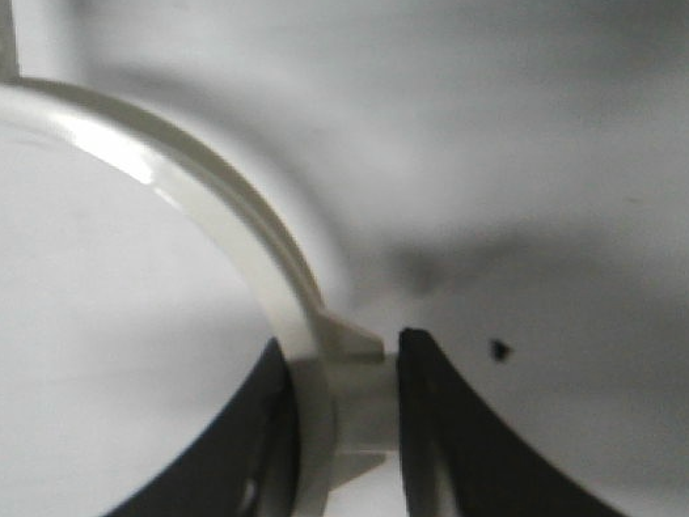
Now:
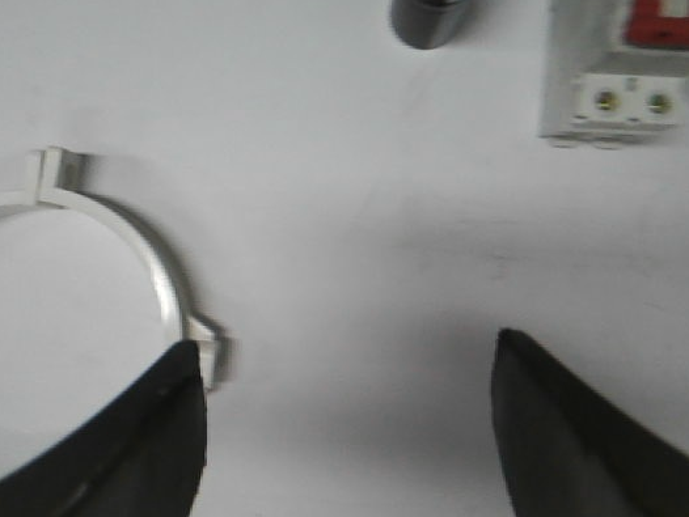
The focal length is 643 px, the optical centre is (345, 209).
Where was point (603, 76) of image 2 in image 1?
out of view
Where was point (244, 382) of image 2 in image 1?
out of view
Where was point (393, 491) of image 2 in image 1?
out of view
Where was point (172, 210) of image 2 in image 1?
out of view
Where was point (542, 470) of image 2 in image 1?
on the gripper
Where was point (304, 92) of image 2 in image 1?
out of view
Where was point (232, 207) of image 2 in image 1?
out of view
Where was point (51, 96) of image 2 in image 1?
out of view
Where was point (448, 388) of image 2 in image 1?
out of view
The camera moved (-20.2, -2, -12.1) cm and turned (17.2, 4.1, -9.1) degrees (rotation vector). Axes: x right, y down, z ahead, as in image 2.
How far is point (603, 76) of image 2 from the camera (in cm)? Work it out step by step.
Same point in image 1: out of view, so can't triangulate
Estimated depth ≈ 21.2 cm
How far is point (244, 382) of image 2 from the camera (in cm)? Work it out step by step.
Same point in image 1: out of view, so can't triangulate
Estimated depth ≈ 24.9 cm
